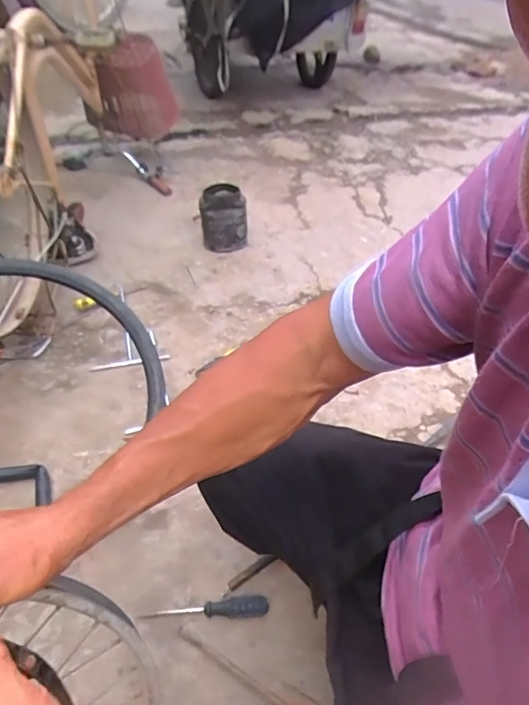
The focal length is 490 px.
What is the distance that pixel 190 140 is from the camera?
225.1cm

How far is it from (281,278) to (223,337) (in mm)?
309

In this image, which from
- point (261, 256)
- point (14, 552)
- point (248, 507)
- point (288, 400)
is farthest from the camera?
point (261, 256)

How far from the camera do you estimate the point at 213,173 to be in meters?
2.068

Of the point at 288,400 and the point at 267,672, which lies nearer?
the point at 288,400

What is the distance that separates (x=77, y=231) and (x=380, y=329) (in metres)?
1.362

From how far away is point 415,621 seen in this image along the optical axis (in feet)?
1.276

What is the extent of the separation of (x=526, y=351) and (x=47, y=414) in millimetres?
991

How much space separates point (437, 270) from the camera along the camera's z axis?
32.2 centimetres

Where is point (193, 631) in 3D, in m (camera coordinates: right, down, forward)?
(-0.107, 0.420, 0.740)

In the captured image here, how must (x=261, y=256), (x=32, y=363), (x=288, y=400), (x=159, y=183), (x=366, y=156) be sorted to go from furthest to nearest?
(x=366, y=156) → (x=159, y=183) → (x=261, y=256) → (x=32, y=363) → (x=288, y=400)

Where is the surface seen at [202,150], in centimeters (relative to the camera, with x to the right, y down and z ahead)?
(-27.4, -89.9, 218.8)

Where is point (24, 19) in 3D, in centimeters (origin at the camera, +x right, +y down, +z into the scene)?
(-52.3, -72.6, 107.2)

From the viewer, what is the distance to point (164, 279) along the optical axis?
1.476 metres

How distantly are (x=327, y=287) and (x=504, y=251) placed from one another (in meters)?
1.177

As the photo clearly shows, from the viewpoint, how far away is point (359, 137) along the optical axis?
7.853 feet

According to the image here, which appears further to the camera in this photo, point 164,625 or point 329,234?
point 329,234

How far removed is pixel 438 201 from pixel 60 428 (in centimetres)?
172.5

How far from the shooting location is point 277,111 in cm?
267.7

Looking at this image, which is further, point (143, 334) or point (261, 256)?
point (261, 256)

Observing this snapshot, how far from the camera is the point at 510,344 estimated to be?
256mm

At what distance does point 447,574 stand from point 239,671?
49.9 cm

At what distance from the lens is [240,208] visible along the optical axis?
59.37 inches
